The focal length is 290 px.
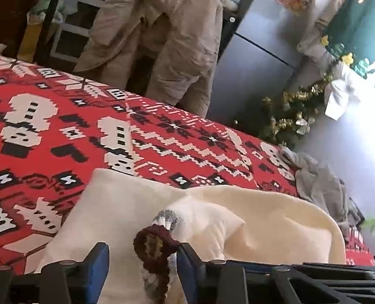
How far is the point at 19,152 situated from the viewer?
27.4 cm

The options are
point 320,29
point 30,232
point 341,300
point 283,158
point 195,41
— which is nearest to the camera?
point 341,300

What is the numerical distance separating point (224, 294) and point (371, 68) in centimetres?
139.6

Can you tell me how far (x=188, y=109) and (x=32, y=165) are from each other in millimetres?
1013

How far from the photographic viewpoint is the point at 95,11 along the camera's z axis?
1.58m

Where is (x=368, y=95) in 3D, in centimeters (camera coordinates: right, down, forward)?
(89.2, -29.7, 122.0)

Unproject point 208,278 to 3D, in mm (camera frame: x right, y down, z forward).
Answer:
(8, 45, 98)

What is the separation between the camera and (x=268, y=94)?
1757mm

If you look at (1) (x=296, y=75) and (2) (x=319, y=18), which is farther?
(1) (x=296, y=75)

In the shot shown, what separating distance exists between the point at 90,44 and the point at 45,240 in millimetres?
1046

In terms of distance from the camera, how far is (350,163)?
1.29 meters

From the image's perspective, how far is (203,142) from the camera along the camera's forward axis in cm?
50.5

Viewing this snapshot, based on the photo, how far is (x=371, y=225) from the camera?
1074mm

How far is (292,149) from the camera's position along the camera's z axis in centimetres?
161.8

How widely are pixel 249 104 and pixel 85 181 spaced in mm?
1590

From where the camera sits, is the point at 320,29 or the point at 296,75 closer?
the point at 320,29

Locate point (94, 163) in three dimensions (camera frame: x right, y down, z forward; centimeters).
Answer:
(-10.6, 1.3, 32.4)

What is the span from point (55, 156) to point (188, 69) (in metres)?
0.84

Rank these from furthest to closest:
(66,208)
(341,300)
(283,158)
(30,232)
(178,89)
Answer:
(178,89), (283,158), (66,208), (30,232), (341,300)

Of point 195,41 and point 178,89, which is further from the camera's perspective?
point 178,89

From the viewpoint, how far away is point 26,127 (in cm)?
31.1

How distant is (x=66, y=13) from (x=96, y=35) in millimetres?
670

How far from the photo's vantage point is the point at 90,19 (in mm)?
1594
